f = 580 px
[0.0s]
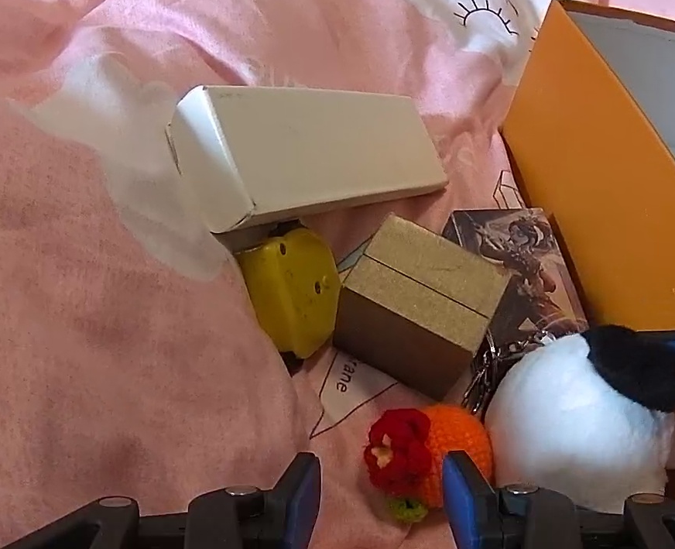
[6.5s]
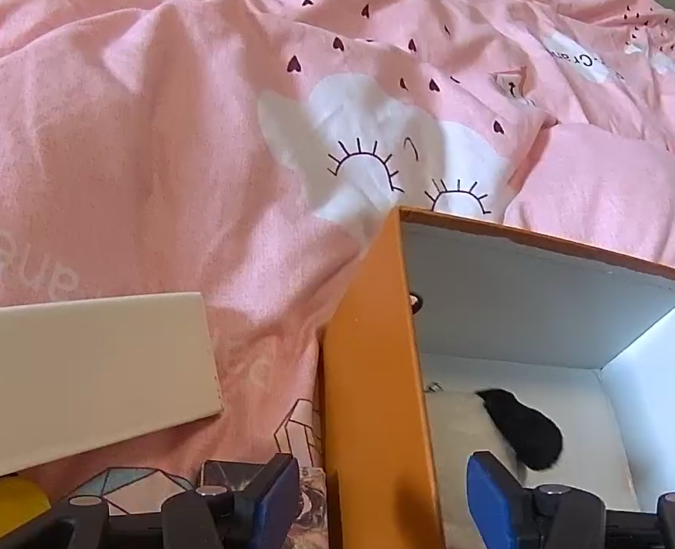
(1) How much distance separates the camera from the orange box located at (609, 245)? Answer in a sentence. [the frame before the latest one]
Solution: The image puts the orange box located at (609, 245) at a depth of 10.6 inches.
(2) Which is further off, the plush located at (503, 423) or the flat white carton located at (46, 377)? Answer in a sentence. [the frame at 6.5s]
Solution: Looking at the plush located at (503, 423) and the flat white carton located at (46, 377), the one further back is the plush.
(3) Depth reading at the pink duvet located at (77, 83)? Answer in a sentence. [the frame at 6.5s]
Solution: The camera is separated from the pink duvet located at (77, 83) by 10.7 inches.
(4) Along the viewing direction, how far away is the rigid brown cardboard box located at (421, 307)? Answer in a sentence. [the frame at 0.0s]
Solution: Relative to the camera, the rigid brown cardboard box located at (421, 307) sits at a depth of 8.8 inches.
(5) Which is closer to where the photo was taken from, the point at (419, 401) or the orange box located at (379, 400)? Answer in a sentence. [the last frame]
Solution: Comparing the point at (419, 401) and the orange box located at (379, 400), the smaller distance from the camera belongs to the point at (419, 401).
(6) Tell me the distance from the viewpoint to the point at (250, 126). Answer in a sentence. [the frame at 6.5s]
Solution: The point at (250, 126) appears at a camera distance of 13.4 inches.
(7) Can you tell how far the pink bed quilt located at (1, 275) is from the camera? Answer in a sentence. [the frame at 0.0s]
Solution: The camera sees the pink bed quilt located at (1, 275) at a depth of 5.2 inches.
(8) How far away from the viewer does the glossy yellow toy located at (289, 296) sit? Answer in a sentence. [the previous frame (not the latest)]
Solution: The range from the camera to the glossy yellow toy located at (289, 296) is 9.3 inches.
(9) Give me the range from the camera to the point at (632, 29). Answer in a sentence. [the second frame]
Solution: The z-distance from the camera to the point at (632, 29) is 40.0 inches.
